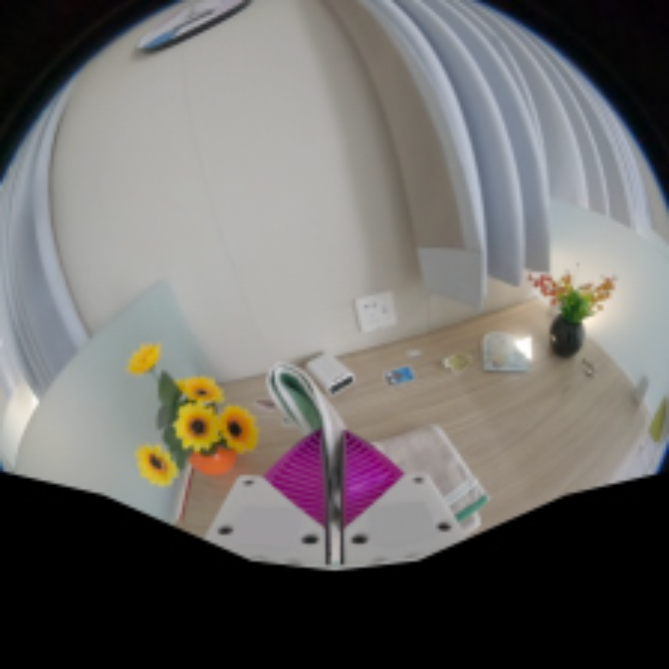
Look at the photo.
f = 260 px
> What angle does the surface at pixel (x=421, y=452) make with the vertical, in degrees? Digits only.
89
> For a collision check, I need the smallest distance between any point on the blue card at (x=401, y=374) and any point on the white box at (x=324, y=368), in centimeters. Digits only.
6
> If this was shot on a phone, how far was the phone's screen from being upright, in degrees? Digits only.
31
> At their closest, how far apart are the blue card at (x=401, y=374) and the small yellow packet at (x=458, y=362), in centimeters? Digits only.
7
